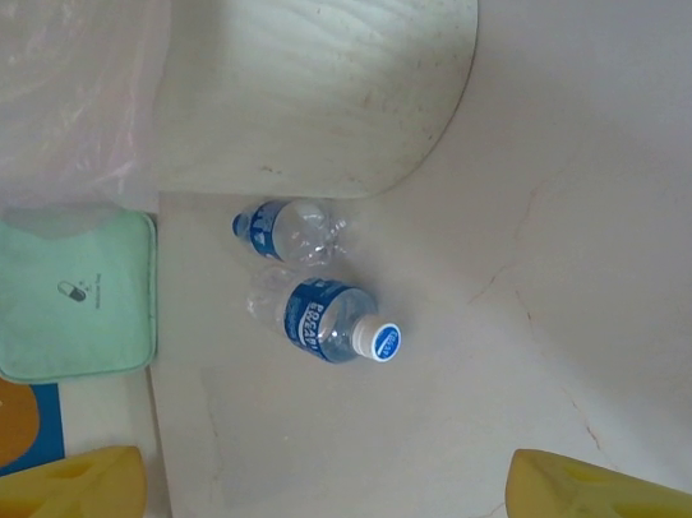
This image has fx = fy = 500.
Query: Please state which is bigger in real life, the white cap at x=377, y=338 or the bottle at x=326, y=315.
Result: the bottle
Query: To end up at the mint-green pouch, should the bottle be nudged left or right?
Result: left
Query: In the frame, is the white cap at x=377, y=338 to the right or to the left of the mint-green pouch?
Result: right
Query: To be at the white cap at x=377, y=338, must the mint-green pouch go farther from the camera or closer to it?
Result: closer
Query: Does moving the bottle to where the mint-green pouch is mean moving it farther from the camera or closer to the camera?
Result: farther
